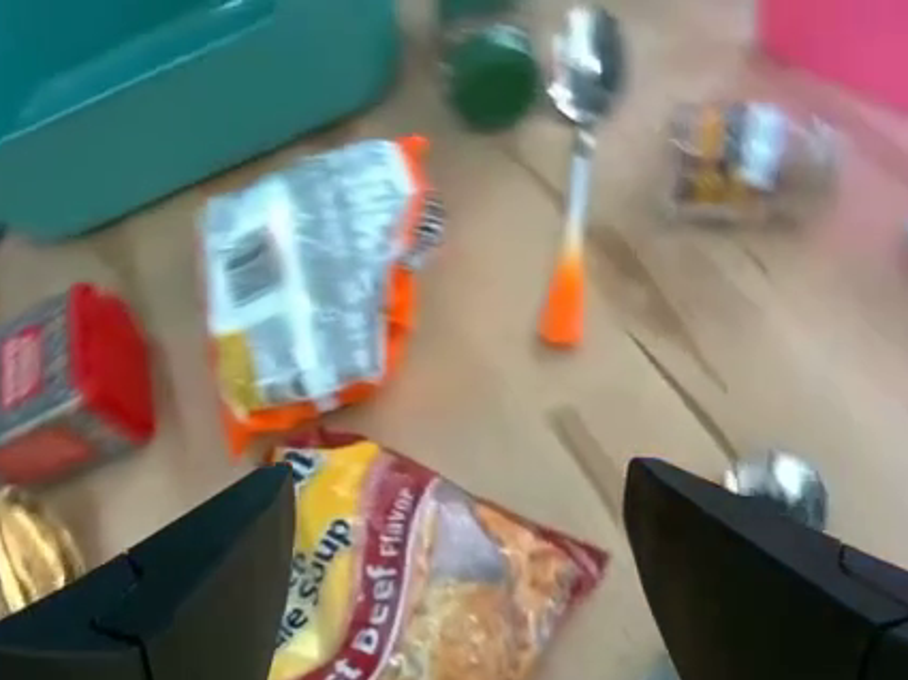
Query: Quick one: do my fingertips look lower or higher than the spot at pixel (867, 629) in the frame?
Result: higher
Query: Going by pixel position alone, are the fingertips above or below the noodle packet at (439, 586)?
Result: above
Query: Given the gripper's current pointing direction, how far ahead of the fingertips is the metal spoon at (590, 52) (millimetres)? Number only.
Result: 245
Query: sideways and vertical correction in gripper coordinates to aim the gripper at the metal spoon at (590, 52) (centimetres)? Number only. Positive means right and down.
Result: [7.0, -8.4]
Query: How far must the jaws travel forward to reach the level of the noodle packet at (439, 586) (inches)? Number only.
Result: 3.0
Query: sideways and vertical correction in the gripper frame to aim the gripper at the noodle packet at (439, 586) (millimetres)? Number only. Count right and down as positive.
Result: [-2, 73]
